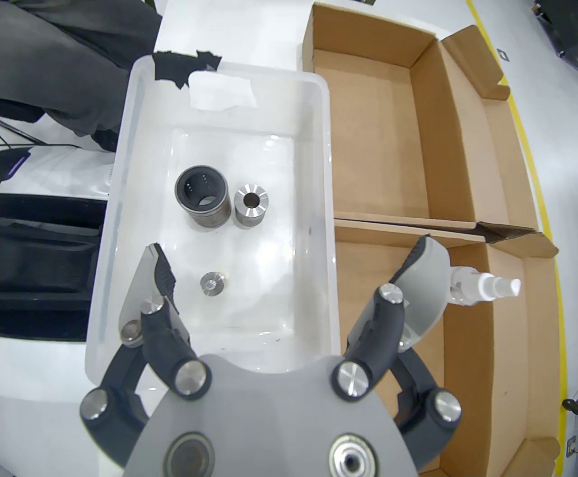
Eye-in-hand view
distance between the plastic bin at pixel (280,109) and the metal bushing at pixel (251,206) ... 12.9 cm
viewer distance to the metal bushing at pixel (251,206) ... 25.4 cm
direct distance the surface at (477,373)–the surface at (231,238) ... 35.3 cm
